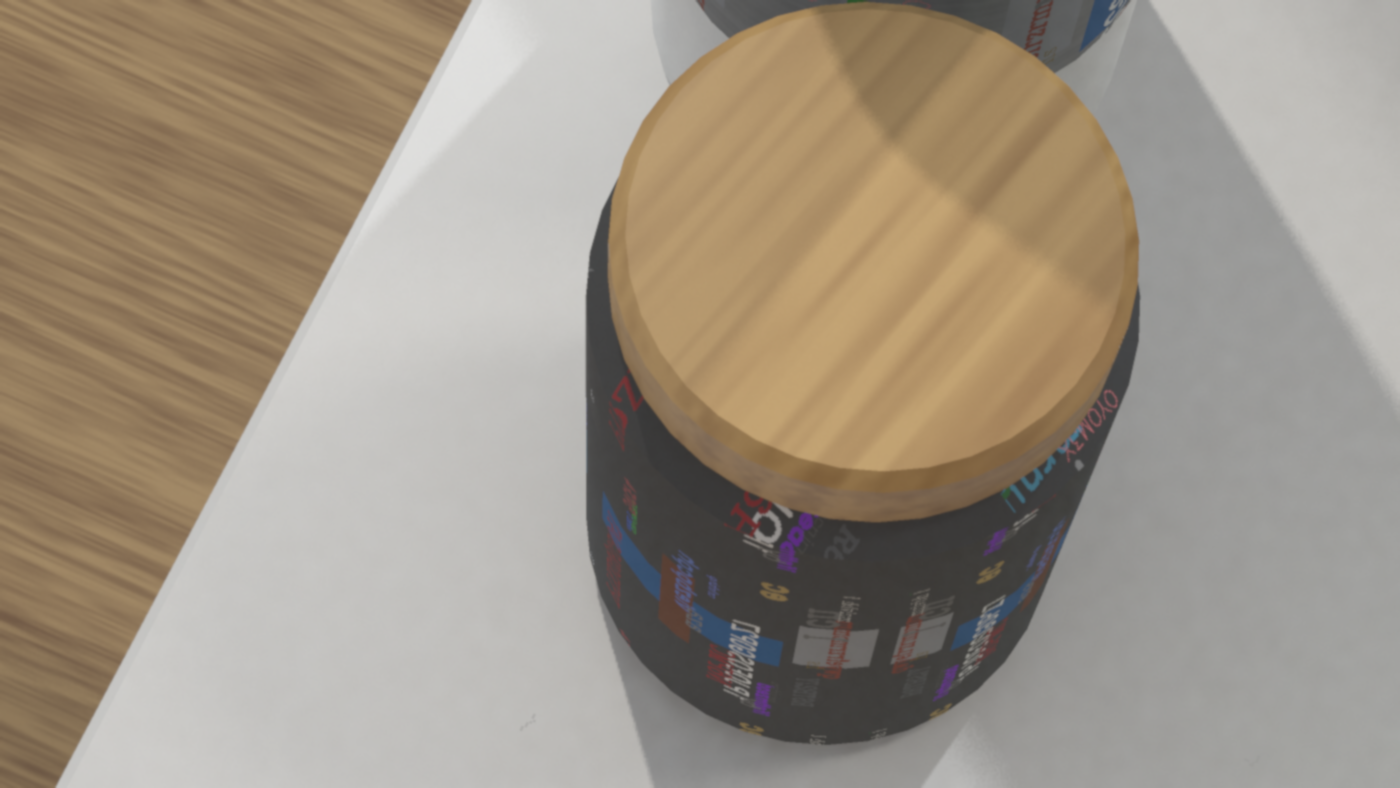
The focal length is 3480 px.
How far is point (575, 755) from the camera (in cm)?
51.4
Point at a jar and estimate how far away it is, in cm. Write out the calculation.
Location: (850, 366)
Endpoints: (588, 265), (1091, 473)
Size in pixels = sqrt((1091 - 588)^2 + (473 - 265)^2) = 544 px
Physical size: about 6.8 cm
Distance = focal length * physical size / size in pixels = 3480 * 6.8 / 544 = 43.5 cm
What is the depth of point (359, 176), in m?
1.320
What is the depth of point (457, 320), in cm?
53.8
